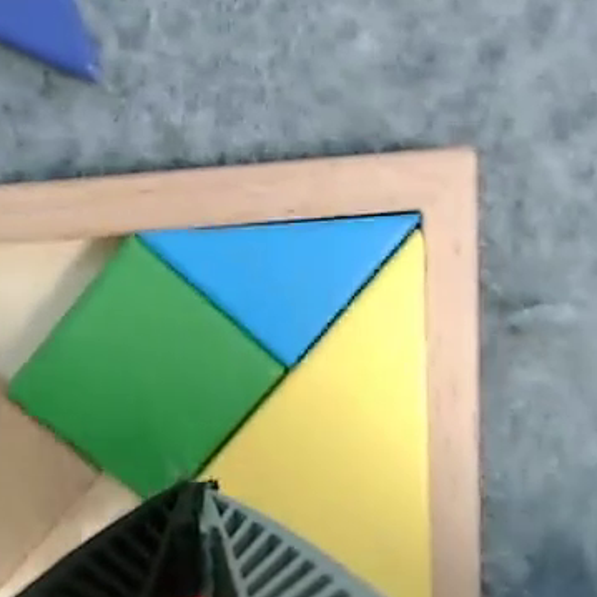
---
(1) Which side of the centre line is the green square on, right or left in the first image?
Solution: left
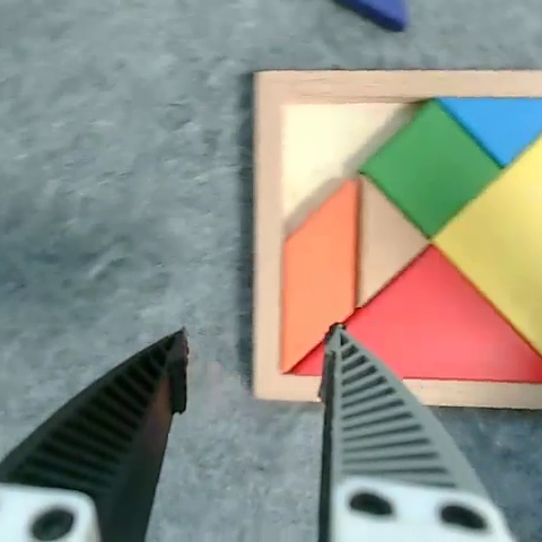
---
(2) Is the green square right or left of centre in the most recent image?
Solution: right
